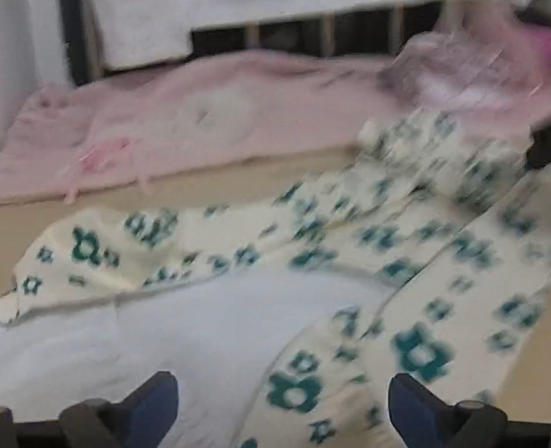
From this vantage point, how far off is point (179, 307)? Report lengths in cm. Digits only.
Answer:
27.2
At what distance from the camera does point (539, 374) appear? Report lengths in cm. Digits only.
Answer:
21.6
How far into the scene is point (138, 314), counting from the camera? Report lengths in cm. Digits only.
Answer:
26.5
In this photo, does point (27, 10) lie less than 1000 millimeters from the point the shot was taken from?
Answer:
Yes.
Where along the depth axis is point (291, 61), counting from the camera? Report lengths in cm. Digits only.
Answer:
71.8
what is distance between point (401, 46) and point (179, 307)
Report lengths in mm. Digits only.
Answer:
707
